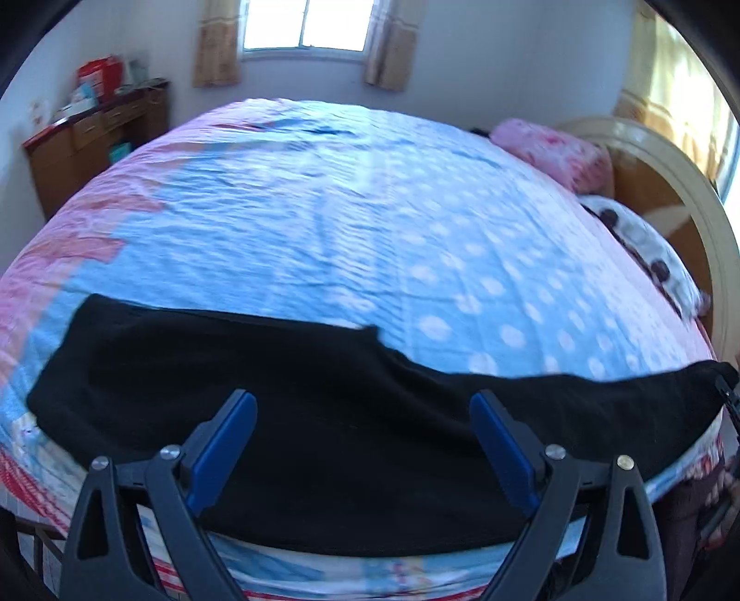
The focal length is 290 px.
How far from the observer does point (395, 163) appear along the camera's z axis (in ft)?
1.819

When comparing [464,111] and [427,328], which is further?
[464,111]

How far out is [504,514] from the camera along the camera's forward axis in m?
0.150

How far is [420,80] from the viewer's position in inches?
63.79

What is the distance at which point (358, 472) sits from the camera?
16.0 cm

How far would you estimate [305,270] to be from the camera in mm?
286

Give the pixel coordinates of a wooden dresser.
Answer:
(93,138)

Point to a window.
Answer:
[305,23]

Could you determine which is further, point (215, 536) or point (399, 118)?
point (399, 118)

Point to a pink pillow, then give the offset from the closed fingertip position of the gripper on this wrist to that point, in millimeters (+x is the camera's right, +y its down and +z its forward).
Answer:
(550, 153), offset (870, -784, 793)

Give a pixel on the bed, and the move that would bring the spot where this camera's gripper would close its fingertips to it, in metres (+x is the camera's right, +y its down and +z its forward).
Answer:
(370, 208), offset (0.013, -0.195, 0.269)

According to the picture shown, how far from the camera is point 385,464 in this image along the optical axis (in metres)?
0.167

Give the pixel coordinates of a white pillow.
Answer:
[648, 245]

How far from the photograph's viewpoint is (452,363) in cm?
24.3

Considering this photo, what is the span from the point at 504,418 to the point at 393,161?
615mm

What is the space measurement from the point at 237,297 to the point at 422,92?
236.9cm

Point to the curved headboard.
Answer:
(684, 185)

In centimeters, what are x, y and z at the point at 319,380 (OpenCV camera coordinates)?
(-2.9, 4.4, 19.0)

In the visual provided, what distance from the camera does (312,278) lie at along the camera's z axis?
28.1 cm

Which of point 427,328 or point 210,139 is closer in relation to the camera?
point 427,328

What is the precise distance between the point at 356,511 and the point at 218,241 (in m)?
0.305

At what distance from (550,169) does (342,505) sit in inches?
55.08

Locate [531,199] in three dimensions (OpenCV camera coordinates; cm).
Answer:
(46.1, -31.7, 61.9)
